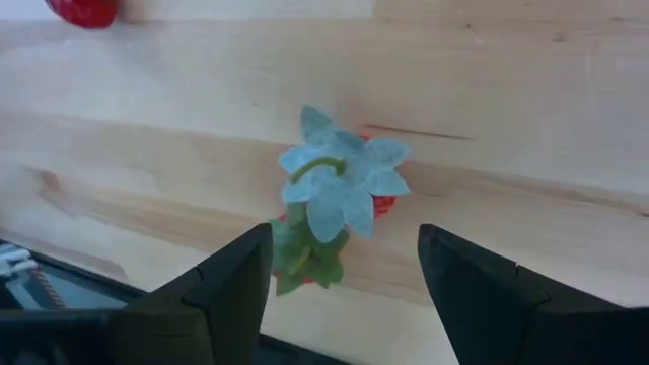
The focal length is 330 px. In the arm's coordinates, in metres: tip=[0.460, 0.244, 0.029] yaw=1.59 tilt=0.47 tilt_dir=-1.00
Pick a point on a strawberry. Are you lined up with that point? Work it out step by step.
Strawberry: at (95, 16)
Where the gripper would land: (377, 196)
Gap right in the image ≈ -0.108 m
Gap up in the image ≈ 0.059 m
Image right, in the arm's axes = (cos(yaw), sin(yaw)) = (cos(1.59), sin(1.59)) = (-0.019, 1.000)
Image up, in the arm's axes = (-sin(yaw), cos(yaw)) = (-1.000, -0.019)
Move = gap right · image right + gap up · image up = -0.108 · (-0.019, 1.000) + 0.059 · (-1.000, -0.019) = (-0.057, -0.109) m
Target = tip + move = (0.460, 0.244) + (-0.057, -0.109) = (0.403, 0.135) m
Distance to move = √((-0.057)² + (-0.109)²) = 0.123 m
Lined up (within 0.02 m)? 0.123 ≥ 0.02, so no
